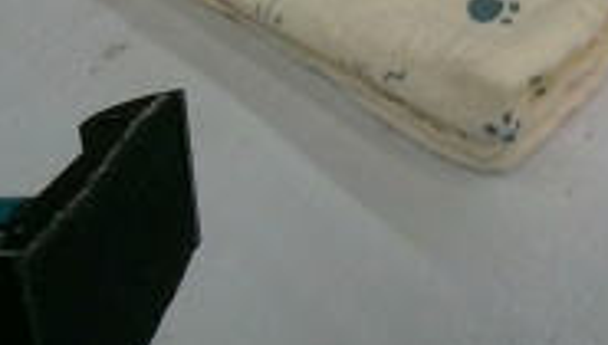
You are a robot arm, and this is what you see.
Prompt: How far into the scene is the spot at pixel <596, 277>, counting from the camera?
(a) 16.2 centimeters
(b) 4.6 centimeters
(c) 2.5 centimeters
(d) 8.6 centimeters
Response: (a)

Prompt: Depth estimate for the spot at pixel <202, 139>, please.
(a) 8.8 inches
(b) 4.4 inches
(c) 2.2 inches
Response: (a)

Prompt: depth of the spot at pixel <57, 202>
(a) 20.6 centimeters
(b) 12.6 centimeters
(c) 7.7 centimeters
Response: (c)

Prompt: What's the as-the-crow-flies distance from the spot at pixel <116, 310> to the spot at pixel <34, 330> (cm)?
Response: 1.4 centimeters

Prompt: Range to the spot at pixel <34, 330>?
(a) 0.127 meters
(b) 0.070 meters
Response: (b)

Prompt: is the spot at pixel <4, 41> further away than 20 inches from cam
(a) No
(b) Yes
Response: (a)

